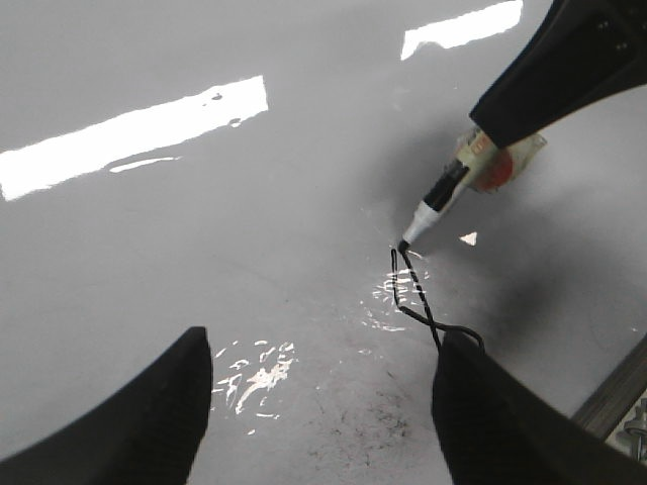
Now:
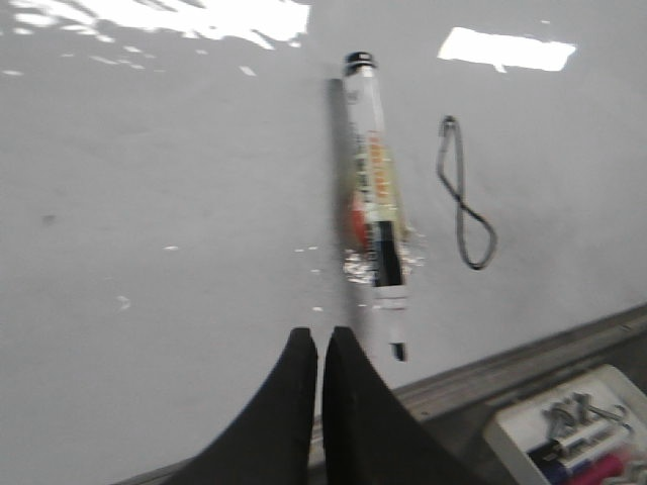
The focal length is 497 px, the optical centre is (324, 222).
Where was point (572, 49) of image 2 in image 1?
hidden
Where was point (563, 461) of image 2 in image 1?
out of view
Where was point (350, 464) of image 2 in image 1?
on the gripper
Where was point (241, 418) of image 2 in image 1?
on the gripper
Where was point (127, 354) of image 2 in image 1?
out of view
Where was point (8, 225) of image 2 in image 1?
out of view
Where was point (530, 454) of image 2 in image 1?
out of view
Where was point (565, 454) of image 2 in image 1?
out of view
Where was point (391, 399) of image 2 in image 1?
on the gripper
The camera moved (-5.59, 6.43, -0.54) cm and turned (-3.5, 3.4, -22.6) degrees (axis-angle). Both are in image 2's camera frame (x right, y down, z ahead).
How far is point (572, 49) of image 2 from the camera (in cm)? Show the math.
Match in image 1: hidden, so can't triangulate
Depth ≈ 36.3 cm
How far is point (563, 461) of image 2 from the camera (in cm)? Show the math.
Match in image 1: out of view, so can't triangulate
Depth ≈ 43.5 cm
